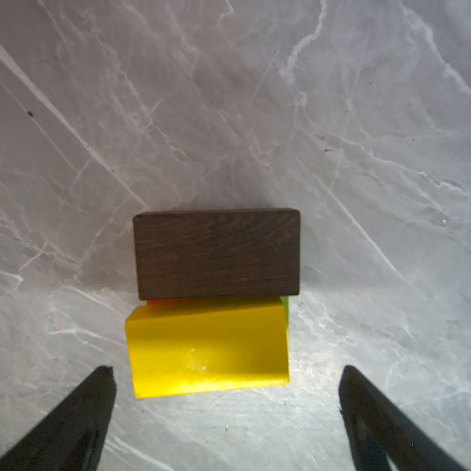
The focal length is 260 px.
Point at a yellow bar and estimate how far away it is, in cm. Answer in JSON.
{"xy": [211, 344], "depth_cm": 10.0}
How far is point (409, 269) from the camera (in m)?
0.127
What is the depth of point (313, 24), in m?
0.112
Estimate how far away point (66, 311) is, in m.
0.129
